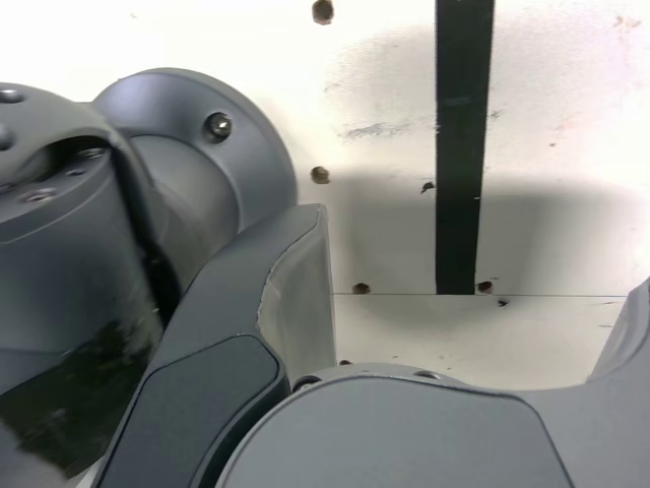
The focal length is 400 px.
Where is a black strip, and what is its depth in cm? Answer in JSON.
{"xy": [463, 22], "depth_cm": 14.2}
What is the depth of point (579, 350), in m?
0.220
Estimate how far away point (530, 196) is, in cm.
17.4
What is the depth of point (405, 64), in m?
0.153
